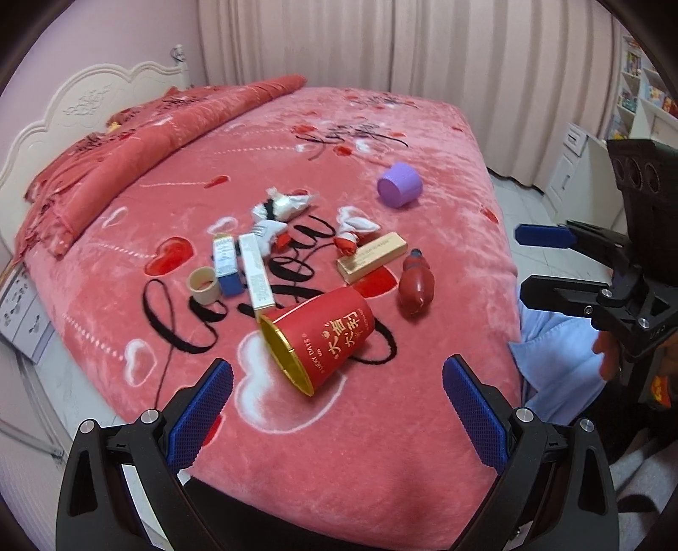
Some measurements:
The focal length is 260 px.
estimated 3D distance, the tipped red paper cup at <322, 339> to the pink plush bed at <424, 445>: 127 mm.
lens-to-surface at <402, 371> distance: 228 mm.
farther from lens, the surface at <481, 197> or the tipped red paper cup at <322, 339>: The surface at <481, 197>.
